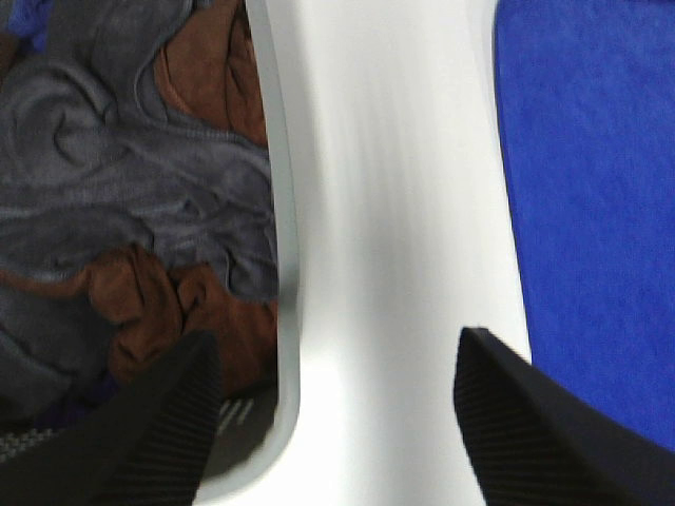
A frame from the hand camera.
For the surface at (384, 135) versus the surface at (70, 260), the deeper object is the surface at (384, 135).
The Euclidean distance from the surface at (326, 257) to the surface at (492, 289) measures 135 mm.
The surface at (492, 289) is at a depth of 418 mm.
Measured in 3D, the distance from the surface at (671, 390) to the surface at (70, 260) is 461 mm.
The camera's distance to the surface at (308, 330) comes out to 414 mm.
Taking depth into account, the surface at (384, 135) and the surface at (417, 232) are 85 mm apart.
The distance between the lens and the surface at (671, 390) is 410 mm.
The depth of the surface at (417, 232) is 423 mm.
